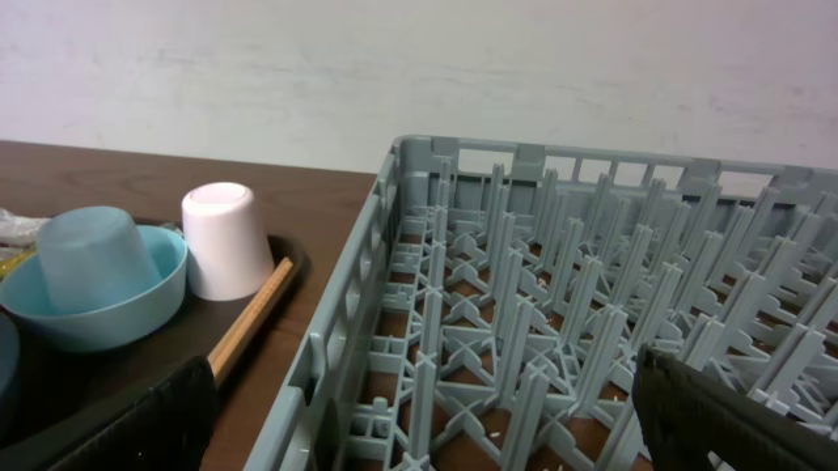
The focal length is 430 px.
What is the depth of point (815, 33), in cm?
47.2
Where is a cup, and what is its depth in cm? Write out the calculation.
Pixel: (225, 241)
Edge pixels: (209, 183), (238, 299)
Span in pixels = √((238 - 209)² + (299 - 183)²) = 120 px
True span ≈ 10.0 cm
Distance from the camera = focal length × true span / span in pixels = 430 × 10.0 / 120 = 35.8 cm
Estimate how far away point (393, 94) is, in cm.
56.2
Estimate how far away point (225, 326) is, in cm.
33.5
